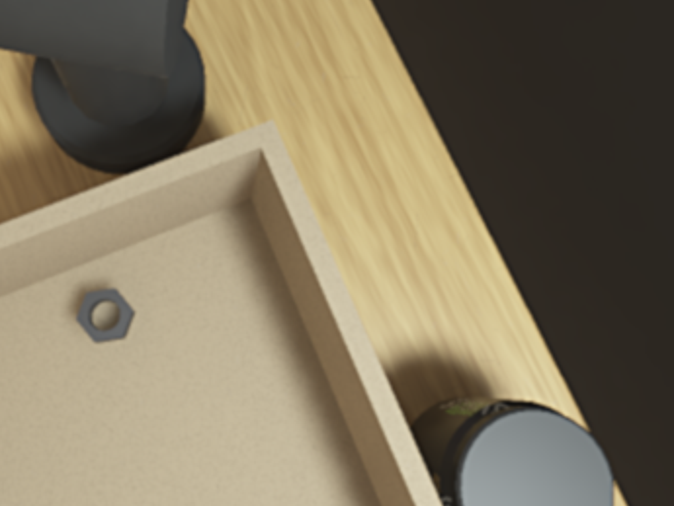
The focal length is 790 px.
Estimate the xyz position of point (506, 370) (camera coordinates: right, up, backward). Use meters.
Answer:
(0.112, -0.078, -0.543)

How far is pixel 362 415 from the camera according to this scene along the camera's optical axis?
0.45m

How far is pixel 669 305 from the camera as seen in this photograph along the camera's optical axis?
663mm

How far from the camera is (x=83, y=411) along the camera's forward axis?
1.616 ft

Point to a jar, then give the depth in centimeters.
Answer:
[516,481], 41.2 centimeters

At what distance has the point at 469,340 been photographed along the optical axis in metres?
0.54

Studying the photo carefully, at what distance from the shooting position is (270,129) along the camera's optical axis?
0.42 metres

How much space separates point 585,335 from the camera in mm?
816

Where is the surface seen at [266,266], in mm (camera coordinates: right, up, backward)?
(-47, -9, -527)

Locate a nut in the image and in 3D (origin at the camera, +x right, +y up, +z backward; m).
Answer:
(88, 311), at (-0.158, -0.038, -0.487)

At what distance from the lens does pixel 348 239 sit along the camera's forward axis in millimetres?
542

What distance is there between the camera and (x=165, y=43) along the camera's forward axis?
0.35 meters
